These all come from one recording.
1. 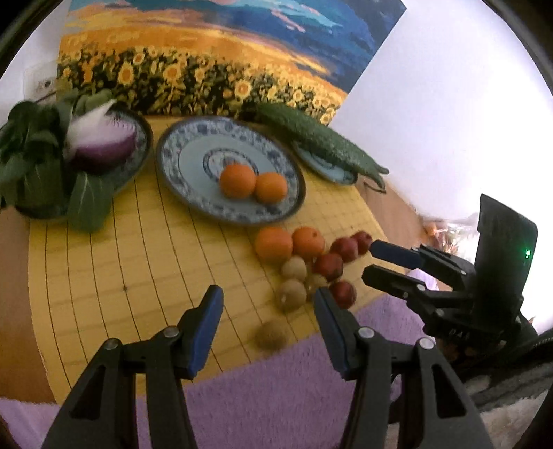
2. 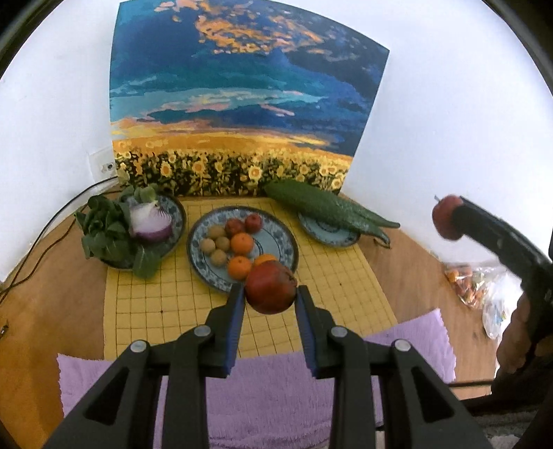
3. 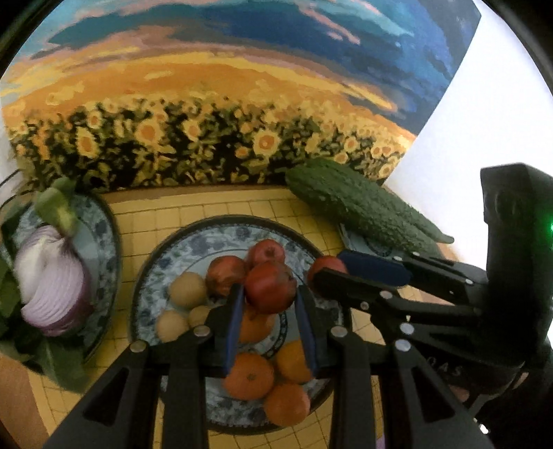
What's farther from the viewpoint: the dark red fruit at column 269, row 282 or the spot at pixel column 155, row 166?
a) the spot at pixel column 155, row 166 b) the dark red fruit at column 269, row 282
a

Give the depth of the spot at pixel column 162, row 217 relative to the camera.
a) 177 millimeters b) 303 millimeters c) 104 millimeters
a

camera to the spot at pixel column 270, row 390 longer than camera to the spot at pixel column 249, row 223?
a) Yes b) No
b

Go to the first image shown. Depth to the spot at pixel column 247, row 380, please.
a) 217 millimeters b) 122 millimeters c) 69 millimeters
b

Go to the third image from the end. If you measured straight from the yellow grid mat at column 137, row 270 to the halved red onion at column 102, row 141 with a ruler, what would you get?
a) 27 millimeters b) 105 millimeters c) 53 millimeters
b

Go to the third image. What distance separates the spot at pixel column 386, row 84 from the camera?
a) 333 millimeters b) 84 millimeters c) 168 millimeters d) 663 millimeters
c

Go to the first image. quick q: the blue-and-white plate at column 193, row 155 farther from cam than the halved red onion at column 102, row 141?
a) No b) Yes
b

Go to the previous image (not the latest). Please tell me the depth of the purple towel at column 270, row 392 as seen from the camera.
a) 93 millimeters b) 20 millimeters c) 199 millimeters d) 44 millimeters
c

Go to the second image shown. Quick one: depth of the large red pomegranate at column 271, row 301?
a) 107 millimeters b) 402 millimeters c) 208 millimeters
a

